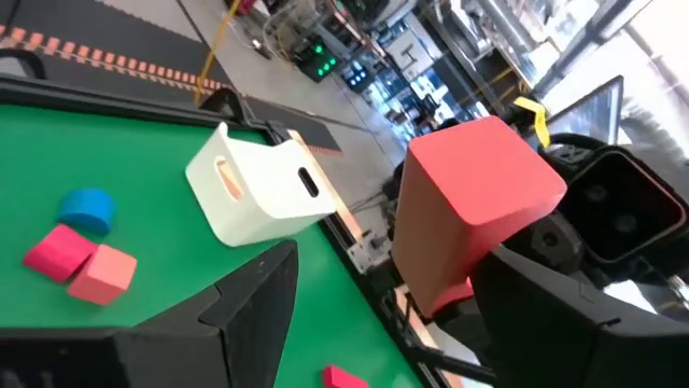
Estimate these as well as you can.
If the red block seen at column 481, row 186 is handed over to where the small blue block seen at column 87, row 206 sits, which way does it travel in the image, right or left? left
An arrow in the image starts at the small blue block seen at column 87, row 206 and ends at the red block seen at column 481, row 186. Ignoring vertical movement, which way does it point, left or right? right
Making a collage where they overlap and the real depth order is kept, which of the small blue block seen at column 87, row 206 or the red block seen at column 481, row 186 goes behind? the small blue block
